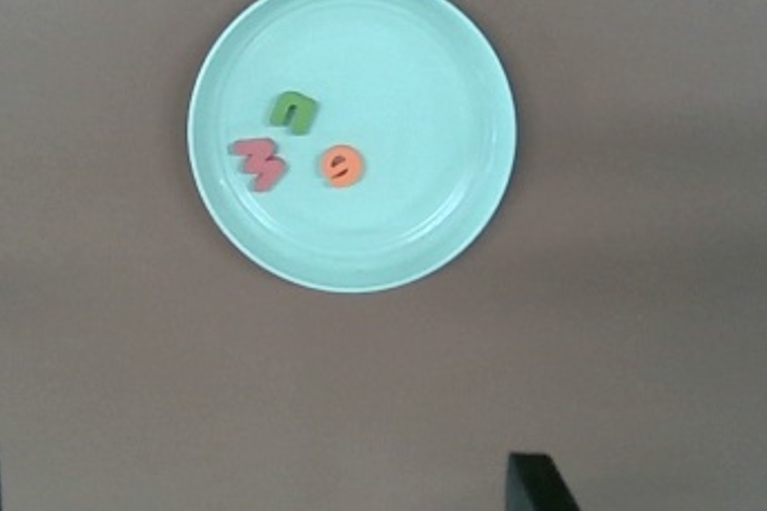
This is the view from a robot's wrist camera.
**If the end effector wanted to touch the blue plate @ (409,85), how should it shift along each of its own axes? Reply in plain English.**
About 7.1 cm to the right, 6.1 cm up and 37.9 cm forward.

